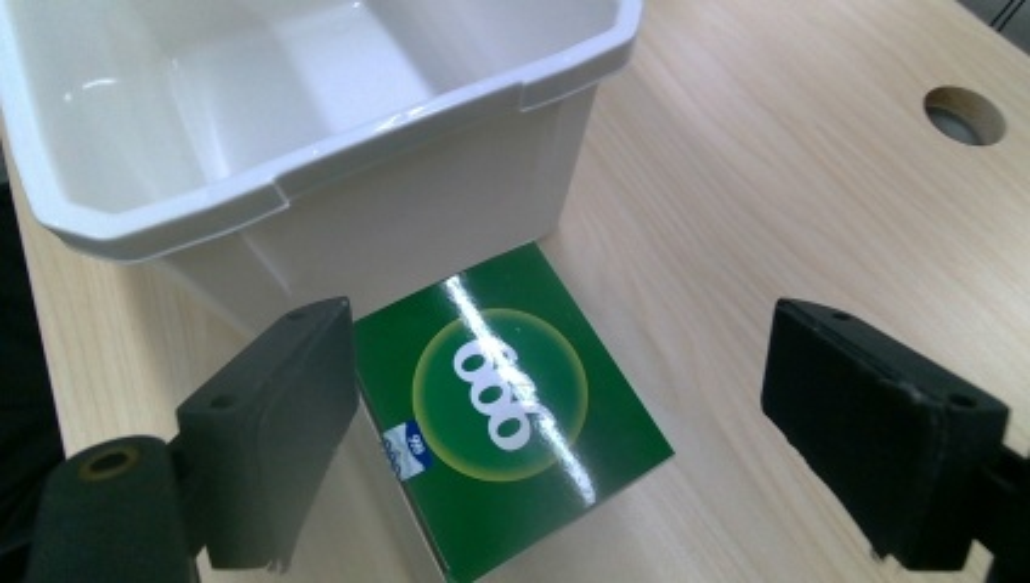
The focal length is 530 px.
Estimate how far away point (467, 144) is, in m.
0.163
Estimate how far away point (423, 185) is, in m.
0.173
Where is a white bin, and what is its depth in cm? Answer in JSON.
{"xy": [312, 149], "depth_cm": 13.4}
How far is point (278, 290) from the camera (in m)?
0.181
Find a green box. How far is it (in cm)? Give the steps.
Pixel: (521, 431)
Opposite edges: (425, 290), (565, 523)
Span in the image = √((565 - 425)² + (523 - 290)²) = 272 px
True span ≈ 8.3 cm
Distance from the camera = focal length · true span / span in the image = 530 · 8.3 / 272 = 16.2 cm
